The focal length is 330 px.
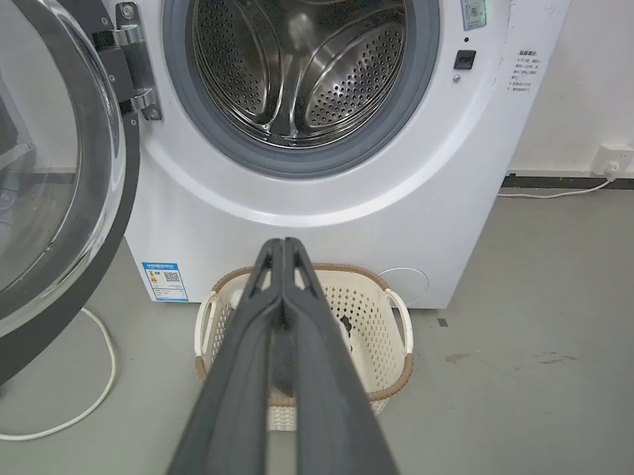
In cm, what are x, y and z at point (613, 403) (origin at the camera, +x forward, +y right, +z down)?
(56.4, 50.6, 28.4)

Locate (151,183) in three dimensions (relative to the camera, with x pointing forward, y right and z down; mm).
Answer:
(479, -257, -84)

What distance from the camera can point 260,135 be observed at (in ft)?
1.65

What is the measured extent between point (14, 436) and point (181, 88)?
603 mm

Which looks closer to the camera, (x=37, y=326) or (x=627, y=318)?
(x=37, y=326)

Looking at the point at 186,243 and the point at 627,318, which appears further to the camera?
the point at 627,318

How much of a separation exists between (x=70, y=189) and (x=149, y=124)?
171 millimetres

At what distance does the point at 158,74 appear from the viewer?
0.40 metres

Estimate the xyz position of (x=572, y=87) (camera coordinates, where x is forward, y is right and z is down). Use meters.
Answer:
(0.921, 0.721, -0.425)

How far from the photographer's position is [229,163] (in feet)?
1.59

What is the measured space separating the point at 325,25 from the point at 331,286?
0.56m

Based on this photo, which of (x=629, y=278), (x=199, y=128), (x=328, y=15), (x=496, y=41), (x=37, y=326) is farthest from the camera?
(x=629, y=278)

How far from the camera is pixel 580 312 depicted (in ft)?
2.36

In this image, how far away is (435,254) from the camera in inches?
22.73

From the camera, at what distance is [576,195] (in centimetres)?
108.9

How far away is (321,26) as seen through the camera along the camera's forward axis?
2.255 ft

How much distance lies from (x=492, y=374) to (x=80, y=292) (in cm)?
66.7

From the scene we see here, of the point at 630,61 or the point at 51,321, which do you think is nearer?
the point at 51,321

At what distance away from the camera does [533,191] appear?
1.09 m

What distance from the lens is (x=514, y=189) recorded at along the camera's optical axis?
1.10 metres

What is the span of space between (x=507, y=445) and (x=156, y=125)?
0.71m

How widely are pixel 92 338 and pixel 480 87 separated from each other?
2.609 feet

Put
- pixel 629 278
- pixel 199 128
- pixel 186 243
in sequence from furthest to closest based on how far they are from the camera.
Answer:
pixel 629 278, pixel 186 243, pixel 199 128
